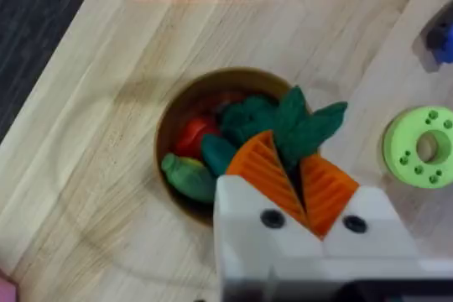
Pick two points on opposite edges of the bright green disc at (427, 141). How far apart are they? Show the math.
Actual size ≈ 9.0 cm
Edges: (427, 106), (427, 187)
Apparent size = 187 - 106 = 81 px
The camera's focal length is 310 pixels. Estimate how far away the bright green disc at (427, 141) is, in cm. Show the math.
Depth = focal length · actual size / apparent size = 310 · 9.0 / 81 = 34.4 cm
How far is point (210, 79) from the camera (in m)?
0.282
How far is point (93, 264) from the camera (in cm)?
35.1
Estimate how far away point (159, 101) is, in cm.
36.5
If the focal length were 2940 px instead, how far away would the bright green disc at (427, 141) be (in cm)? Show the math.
Depth = focal length · actual size / apparent size = 2940 · 9.0 / 81 = 326.7 cm
